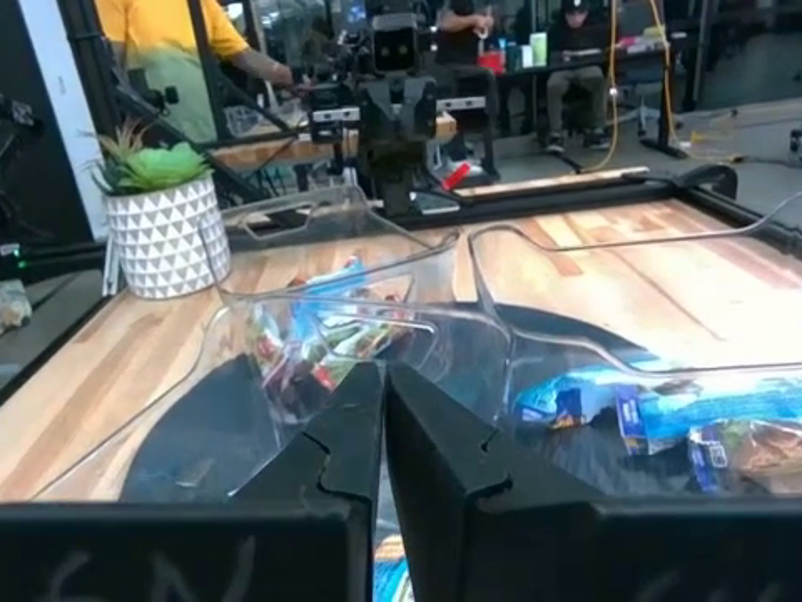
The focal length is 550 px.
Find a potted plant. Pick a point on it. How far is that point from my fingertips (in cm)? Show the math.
Where the fingertips would meet: pixel (391, 391), depth ~ 10.9 cm
Potted plant: pixel (154, 181), depth ~ 59.9 cm
Forward = object depth - fingertip depth = 59.9 - 10.9 = 49.0 cm
Right of the fingertips ~ -21.3 cm
Down from the fingertips ~ -14.8 cm
Total distance = sqrt(forward**2 + right**2 + down**2) = sqrt(49.0**2 + (-21.3)**2 + (-14.8)**2) = 55.4 cm
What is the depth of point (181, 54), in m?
1.854
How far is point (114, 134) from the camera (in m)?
0.685
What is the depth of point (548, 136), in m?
4.155
